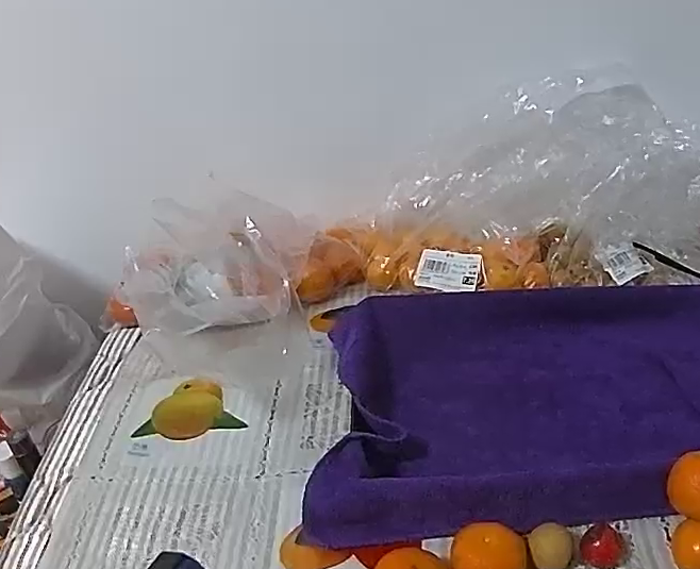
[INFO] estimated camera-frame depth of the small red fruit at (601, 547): 30.5 cm
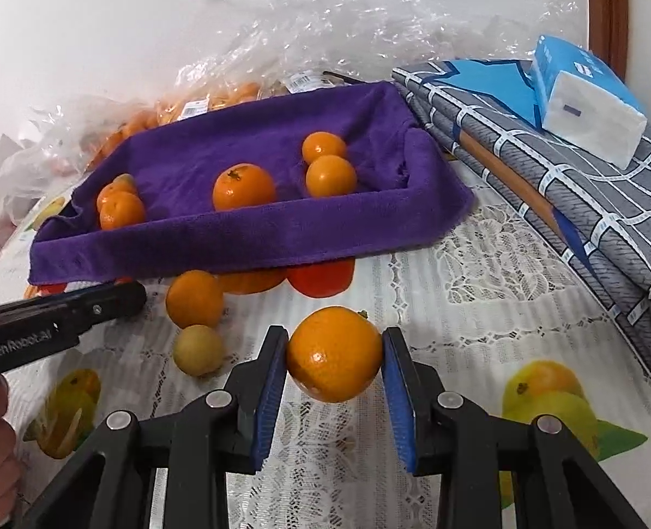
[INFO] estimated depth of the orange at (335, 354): 9.9 cm
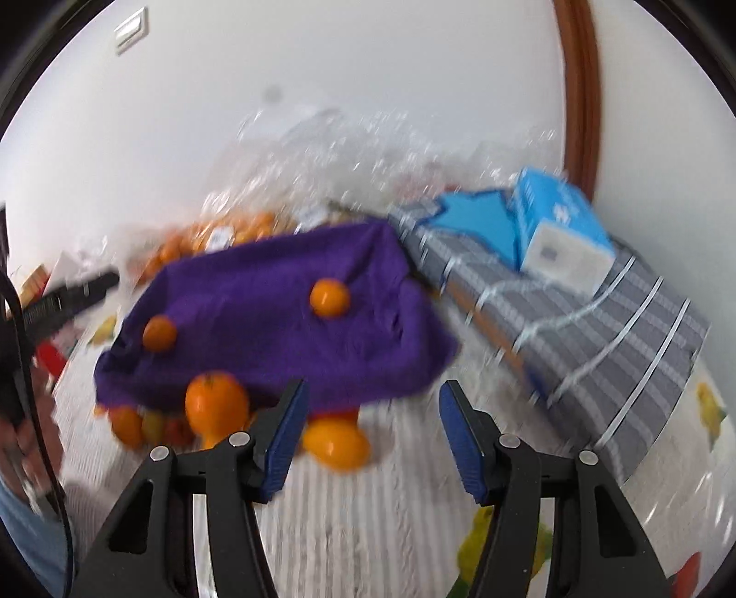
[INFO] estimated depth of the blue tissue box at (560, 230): 18.7 cm
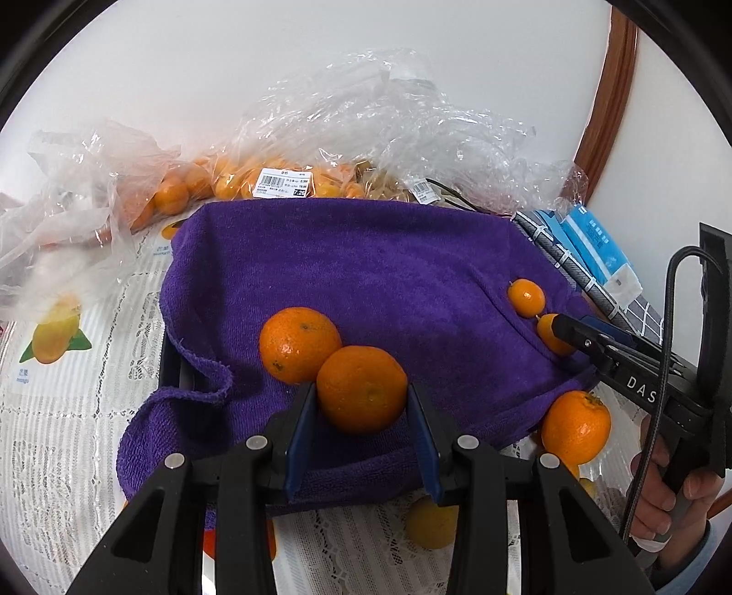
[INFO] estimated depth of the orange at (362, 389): 10.7 cm
